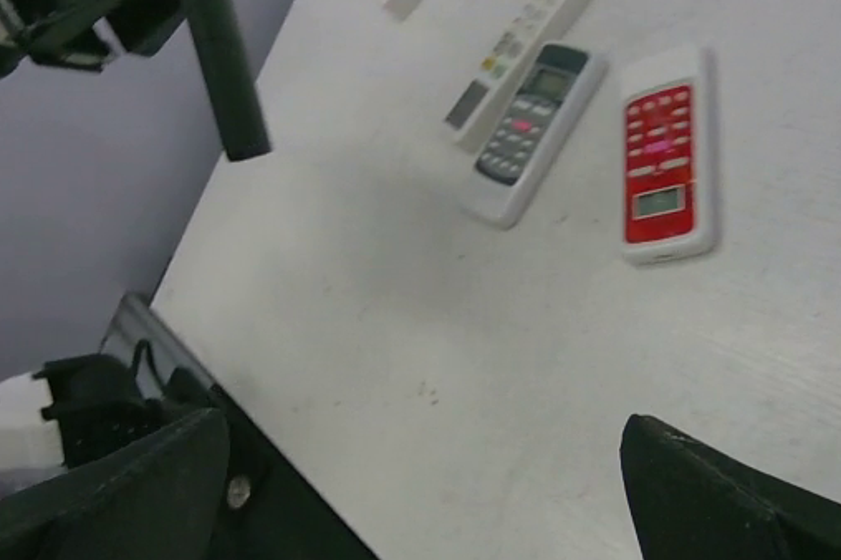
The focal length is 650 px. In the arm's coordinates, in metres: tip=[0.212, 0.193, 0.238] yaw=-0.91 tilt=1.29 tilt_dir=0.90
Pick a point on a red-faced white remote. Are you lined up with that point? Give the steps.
Red-faced white remote: at (667, 164)
Where the gripper would land if it went straight down: (730, 507)
Error right in the picture: about -0.002 m
Error up in the picture: about 0.189 m
Picture right, in the arm's axes = (cos(yaw), sin(yaw)) = (cos(-0.91), sin(-0.91)) = (0.614, -0.790)
Picture up, in the arm's axes = (-sin(yaw), cos(yaw)) = (0.790, 0.614)
Move = error right * picture right + error up * picture up = -0.002 * (0.614, -0.790) + 0.189 * (0.790, 0.614) = (0.148, 0.118) m
Goal = tip + move = (0.212, 0.193) + (0.148, 0.118) = (0.360, 0.311) m
Length of the move = sqrt(0.148^2 + 0.118^2) = 0.189 m
Lined up (within 0.02 m)? 0.189 >= 0.02, so no
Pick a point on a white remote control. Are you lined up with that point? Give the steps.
White remote control: at (565, 75)
Where the gripper would land if it went straight down: (730, 507)
Error right in the picture: about -0.060 m
Error up in the picture: about 0.284 m
Picture right, in the arm's axes = (cos(yaw), sin(yaw)) = (cos(-0.91), sin(-0.91)) = (0.614, -0.790)
Picture up, in the arm's axes = (-sin(yaw), cos(yaw)) = (0.790, 0.614)
Move = error right * picture right + error up * picture up = -0.060 * (0.614, -0.790) + 0.284 * (0.790, 0.614) = (0.188, 0.222) m
Goal = tip + move = (0.212, 0.193) + (0.188, 0.222) = (0.400, 0.415) m
Length of the move = sqrt(0.188^2 + 0.222^2) = 0.291 m
Lined up (within 0.02 m)? 0.291 >= 0.02, so no
